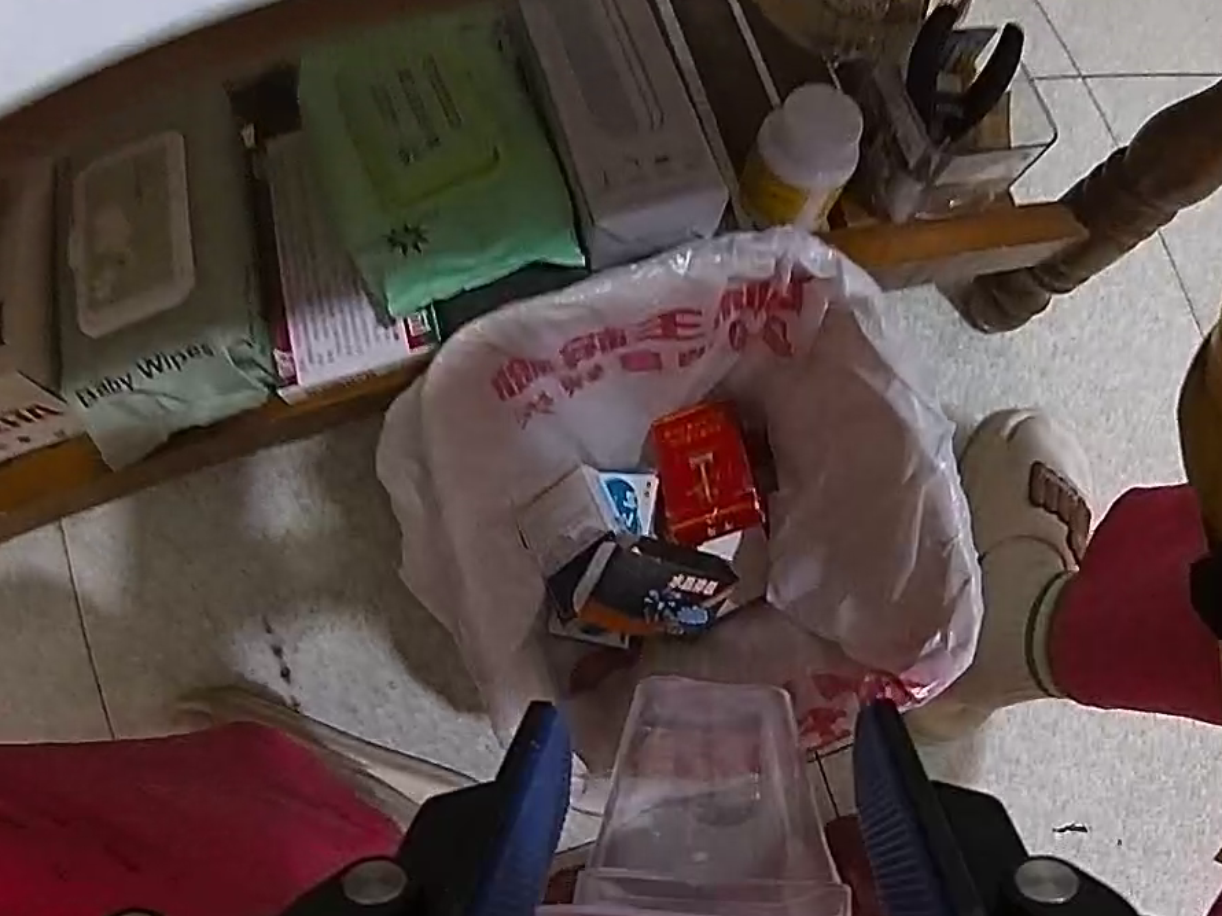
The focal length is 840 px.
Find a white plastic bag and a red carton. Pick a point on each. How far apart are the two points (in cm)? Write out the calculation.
White plastic bag: pixel (560, 382), depth ≈ 44.3 cm
Red carton: pixel (705, 481), depth ≈ 51.7 cm
Offset in the image plane ≈ 9.2 cm
Depth offset = 51.7 - 44.3 = 7.4 cm
Distance = √(offset in the image plane² + depth offset²) = √(9.2² + 7.4²) = 11.8 cm
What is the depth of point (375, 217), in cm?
34.3
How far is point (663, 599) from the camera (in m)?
0.481
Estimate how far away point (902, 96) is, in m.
0.375
